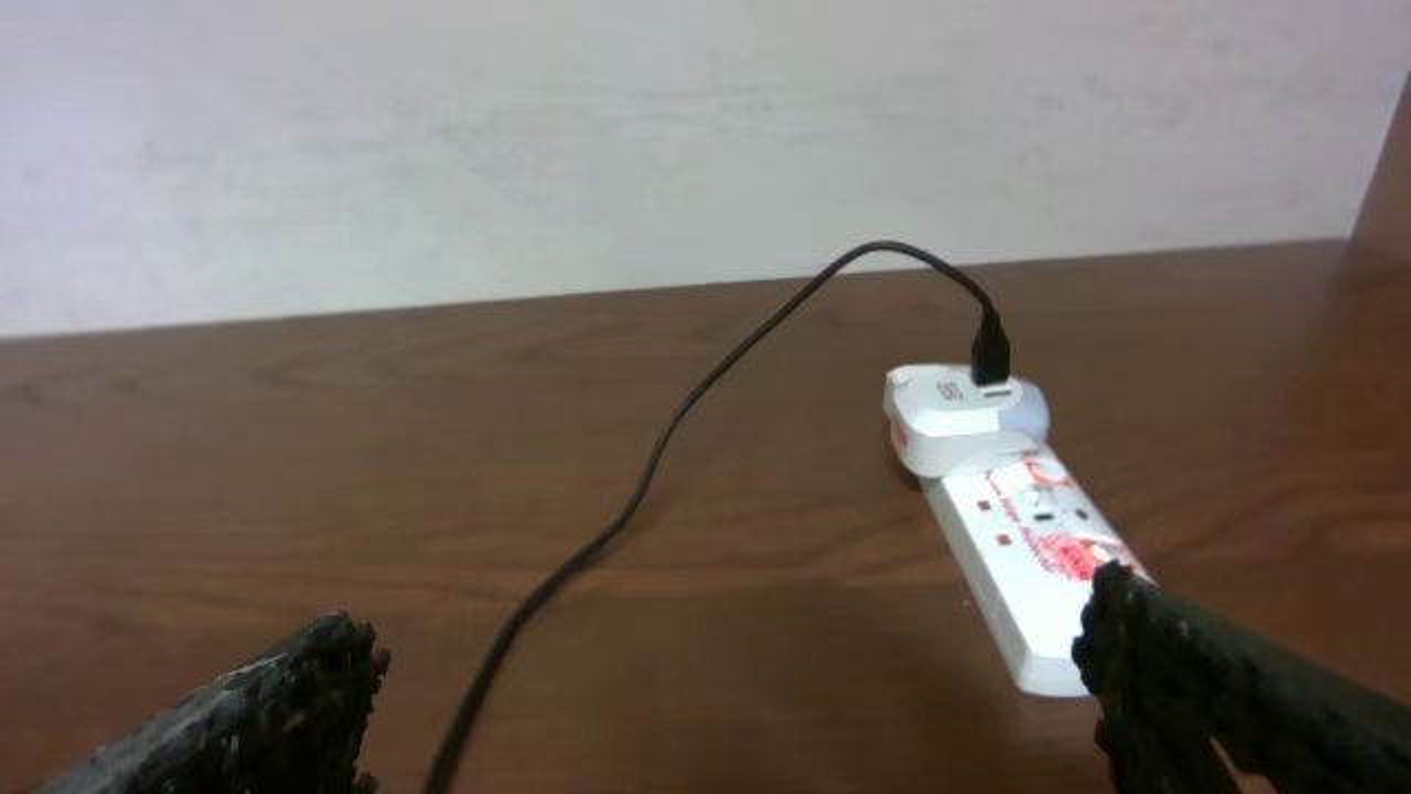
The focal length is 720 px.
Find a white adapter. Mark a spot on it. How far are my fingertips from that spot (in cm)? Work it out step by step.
Where the fingertips would meet: pixel (697, 656), depth ≈ 9.5 cm
White adapter: pixel (1030, 539), depth ≈ 29.8 cm
Ahead = object depth − fingertip depth = 29.8 − 9.5 = 20.3 cm
Right of the fingertips ≈ 13.9 cm
Down from the fingertips ≈ 2.6 cm
Total distance = √(ahead² + right² + down²) = √(20.3² + 13.9² + 2.6²) = 24.7 cm
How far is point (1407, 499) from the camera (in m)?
0.338
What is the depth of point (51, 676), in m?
0.309
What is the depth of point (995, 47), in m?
0.532
